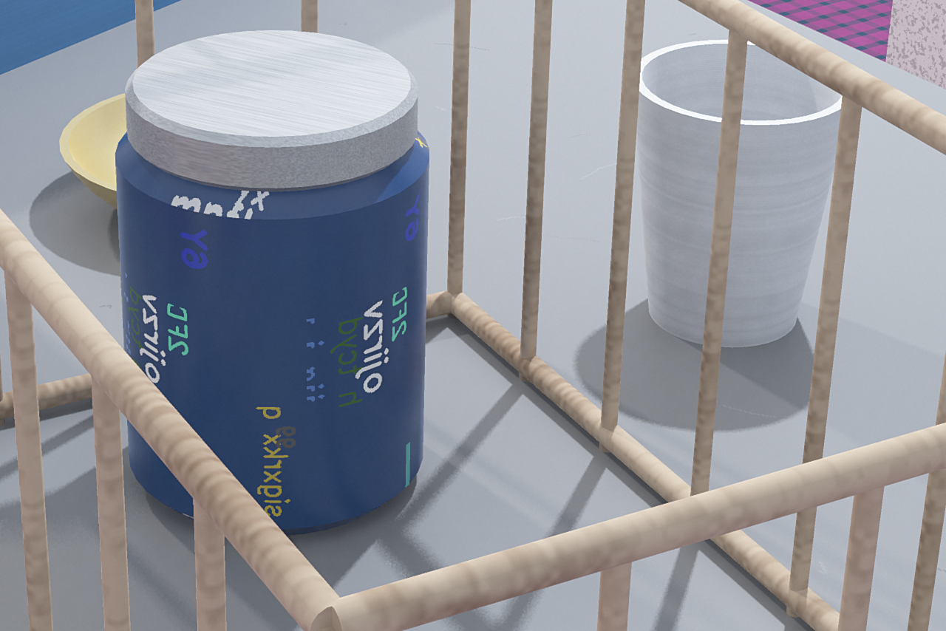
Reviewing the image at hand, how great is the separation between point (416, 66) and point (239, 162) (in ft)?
1.175

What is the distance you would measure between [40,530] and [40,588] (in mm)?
14

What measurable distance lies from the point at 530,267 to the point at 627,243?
0.054 m

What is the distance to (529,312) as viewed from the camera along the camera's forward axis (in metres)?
0.711

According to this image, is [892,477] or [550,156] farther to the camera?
[550,156]

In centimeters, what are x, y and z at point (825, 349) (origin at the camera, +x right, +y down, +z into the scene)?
(8.5, 0.8, 58.0)

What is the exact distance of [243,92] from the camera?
612mm

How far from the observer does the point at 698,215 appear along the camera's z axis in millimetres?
720

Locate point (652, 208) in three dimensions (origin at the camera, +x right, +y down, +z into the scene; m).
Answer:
(0.055, -0.033, 0.734)

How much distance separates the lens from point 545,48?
671 millimetres

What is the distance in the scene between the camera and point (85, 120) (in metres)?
0.829

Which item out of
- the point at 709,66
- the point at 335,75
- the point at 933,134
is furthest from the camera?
the point at 709,66

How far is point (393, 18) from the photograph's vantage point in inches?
38.84

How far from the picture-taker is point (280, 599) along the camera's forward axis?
1.191 ft

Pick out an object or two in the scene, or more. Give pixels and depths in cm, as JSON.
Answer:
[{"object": "jar", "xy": [278, 267], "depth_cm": 59.9}]

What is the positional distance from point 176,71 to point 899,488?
232mm

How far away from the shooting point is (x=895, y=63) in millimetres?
2821

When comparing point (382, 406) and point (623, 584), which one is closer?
point (623, 584)
